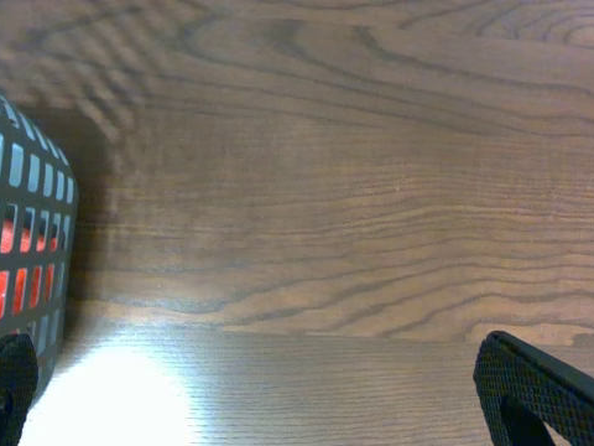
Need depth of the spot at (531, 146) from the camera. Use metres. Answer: It's about 0.398 metres away.
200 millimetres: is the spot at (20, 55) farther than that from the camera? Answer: Yep
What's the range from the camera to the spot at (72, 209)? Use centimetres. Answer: Approximately 31.6 centimetres.
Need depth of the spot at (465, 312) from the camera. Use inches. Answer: Close to 14.9 inches.
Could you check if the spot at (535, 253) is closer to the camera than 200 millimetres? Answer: Nope
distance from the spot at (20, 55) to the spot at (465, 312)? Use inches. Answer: Estimated: 18.4 inches.
